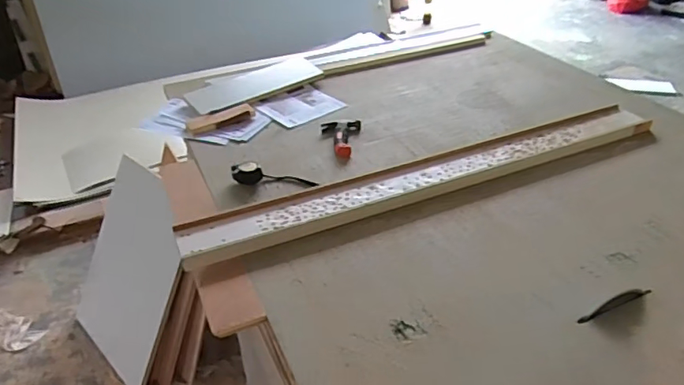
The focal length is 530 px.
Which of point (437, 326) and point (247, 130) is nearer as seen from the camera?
point (437, 326)

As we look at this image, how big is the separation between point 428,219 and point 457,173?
0.545 ft

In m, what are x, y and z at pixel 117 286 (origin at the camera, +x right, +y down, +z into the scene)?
(-0.757, 0.319, 1.779)

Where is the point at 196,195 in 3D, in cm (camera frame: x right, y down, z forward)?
(-31.2, 0.6, 113.1)

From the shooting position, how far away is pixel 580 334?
81.4 cm

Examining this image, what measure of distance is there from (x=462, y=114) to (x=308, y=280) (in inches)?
28.29

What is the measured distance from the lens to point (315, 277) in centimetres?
93.1

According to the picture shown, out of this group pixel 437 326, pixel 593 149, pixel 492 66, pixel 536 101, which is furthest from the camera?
pixel 492 66

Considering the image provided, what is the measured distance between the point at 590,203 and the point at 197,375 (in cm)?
124.7

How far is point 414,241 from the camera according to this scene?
1001 mm

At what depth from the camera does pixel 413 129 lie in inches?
53.36

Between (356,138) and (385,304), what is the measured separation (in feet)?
1.815

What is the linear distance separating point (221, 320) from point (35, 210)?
175.0cm

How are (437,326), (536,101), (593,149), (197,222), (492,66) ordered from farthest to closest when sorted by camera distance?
(492,66) > (536,101) > (593,149) > (197,222) > (437,326)

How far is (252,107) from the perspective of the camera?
1.437m

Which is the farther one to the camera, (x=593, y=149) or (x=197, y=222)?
(x=593, y=149)

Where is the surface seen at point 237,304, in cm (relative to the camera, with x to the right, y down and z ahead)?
(-17.3, 18.5, 87.0)

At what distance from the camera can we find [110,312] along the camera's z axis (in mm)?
1780

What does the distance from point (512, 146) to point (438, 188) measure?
0.827ft

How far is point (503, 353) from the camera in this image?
31.09 inches

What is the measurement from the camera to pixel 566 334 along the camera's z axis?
81.4 cm

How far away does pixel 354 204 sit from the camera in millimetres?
1072

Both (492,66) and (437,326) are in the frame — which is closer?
(437,326)
